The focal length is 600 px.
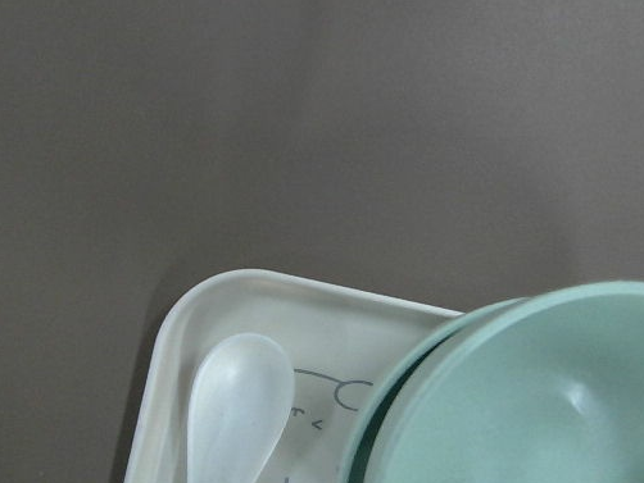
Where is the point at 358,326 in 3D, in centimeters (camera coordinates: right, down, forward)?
(1.4, 3.3, 23.4)

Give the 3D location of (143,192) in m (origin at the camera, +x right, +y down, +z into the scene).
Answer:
(-0.067, -0.018, 0.223)

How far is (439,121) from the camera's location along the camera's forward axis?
235mm

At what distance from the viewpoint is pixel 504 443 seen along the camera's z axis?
19.6 cm

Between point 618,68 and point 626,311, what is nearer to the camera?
point 626,311

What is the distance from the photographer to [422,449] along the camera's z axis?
189mm

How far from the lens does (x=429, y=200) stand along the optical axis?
9.30 inches

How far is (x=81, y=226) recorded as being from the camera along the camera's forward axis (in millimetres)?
221

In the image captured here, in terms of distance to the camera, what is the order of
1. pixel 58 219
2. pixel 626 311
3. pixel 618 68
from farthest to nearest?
pixel 618 68
pixel 58 219
pixel 626 311

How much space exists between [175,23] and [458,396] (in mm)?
167

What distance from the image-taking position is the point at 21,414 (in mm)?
222

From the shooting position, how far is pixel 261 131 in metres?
0.227

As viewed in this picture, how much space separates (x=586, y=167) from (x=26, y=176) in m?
0.218

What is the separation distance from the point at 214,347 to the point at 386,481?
7.2 cm

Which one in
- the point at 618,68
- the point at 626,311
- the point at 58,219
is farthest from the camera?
the point at 618,68

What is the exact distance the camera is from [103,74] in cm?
22.0

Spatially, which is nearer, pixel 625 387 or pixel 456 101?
pixel 625 387

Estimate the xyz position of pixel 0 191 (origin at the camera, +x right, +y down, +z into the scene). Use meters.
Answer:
(-0.117, -0.018, 0.218)

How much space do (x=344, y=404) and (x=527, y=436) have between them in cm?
7.0

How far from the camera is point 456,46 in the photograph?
235 millimetres

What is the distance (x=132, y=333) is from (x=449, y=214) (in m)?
0.131

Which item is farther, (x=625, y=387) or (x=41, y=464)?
(x=41, y=464)

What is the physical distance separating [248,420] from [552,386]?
0.105 meters
